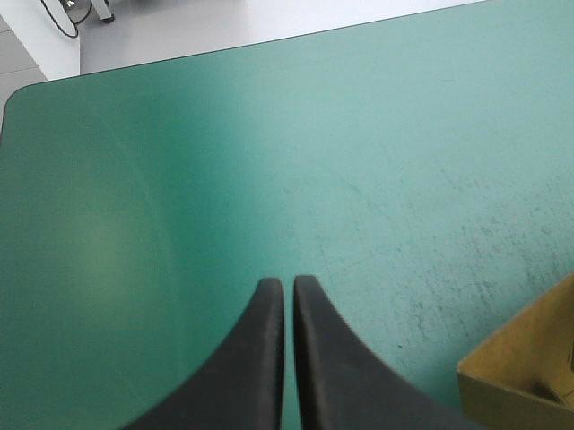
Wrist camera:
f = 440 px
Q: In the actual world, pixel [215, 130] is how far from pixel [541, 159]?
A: approx. 37.6 centimeters
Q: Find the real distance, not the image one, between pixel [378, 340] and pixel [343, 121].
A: approx. 26.1 centimeters
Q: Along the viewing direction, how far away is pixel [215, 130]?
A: approx. 54.7 centimeters
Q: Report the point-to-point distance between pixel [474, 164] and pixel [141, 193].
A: approx. 37.8 centimeters
